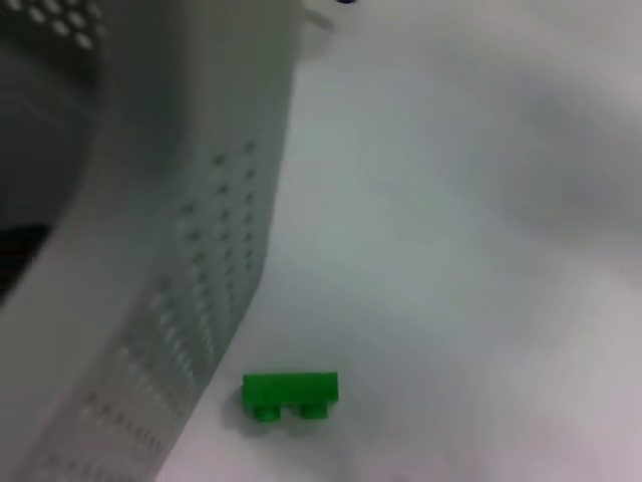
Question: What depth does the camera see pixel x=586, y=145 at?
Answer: 27.0 cm

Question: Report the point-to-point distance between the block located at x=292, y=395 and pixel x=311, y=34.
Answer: 16.4 cm

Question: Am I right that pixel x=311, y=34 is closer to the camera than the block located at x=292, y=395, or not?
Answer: no

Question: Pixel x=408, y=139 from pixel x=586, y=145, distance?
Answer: 7.9 cm

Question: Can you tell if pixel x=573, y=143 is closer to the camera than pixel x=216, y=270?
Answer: no

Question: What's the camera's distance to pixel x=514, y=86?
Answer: 27.8 cm

